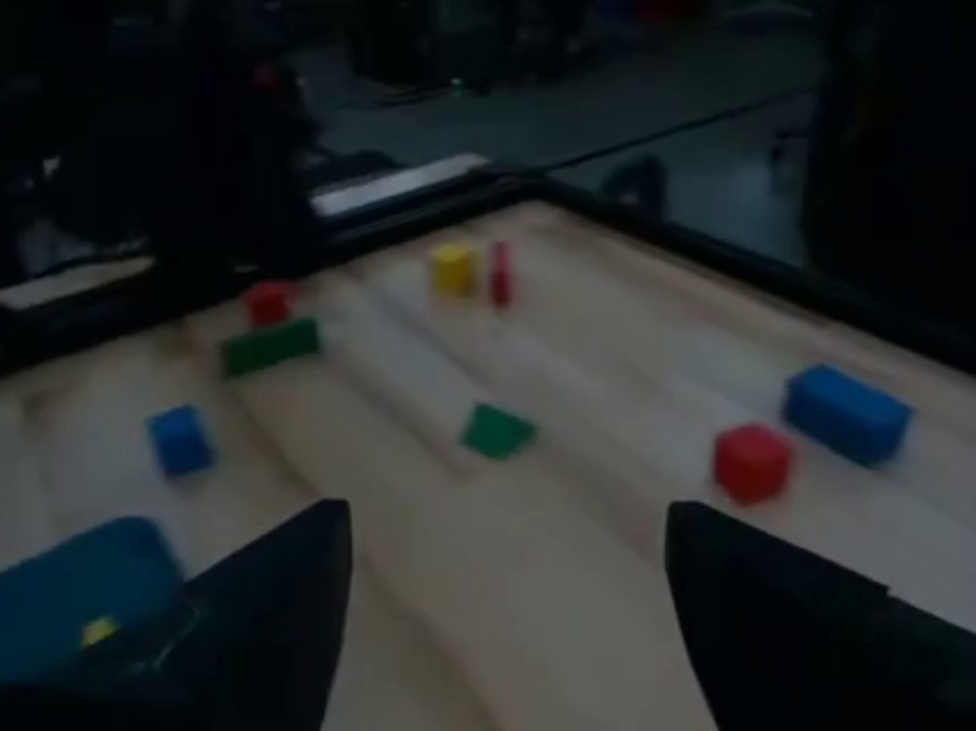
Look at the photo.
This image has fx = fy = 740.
Would a small pan to the right move the blue cube at pixel (840, 410) closer to the edge of the picture?
Options: no | yes
no
If something struck the blue cube at pixel (840, 410) on its right as seen in the photo, would the blue cube at pixel (840, 410) move toward the edge or the middle of the frame?
Options: the middle | the edge
the middle
Suppose the picture is rotated 180 degrees. Which side of the gripper would the red block at pixel (748, 467) then be on, left or right?
Options: right | left
left
In a horizontally flipped, selfie-style version of this photo, is the red block at pixel (748, 467) on the right or left?
Options: right | left
left
